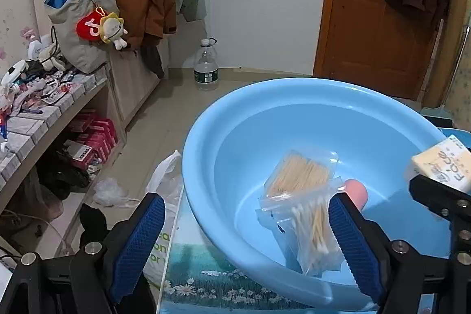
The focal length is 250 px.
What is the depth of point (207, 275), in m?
0.189
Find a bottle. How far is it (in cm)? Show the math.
Position in the image: (205, 68)
Edge pixels: (206, 38), (206, 90)
Span in pixels = 90 - 38 = 52 px
Physical span: about 32.8 cm
Depth = focal length * physical span / span in pixels = 250 * 32.8 / 52 = 157.7 cm
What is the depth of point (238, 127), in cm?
25.0
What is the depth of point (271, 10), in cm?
142.2
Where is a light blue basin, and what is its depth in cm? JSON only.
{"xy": [241, 136], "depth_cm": 25.4}
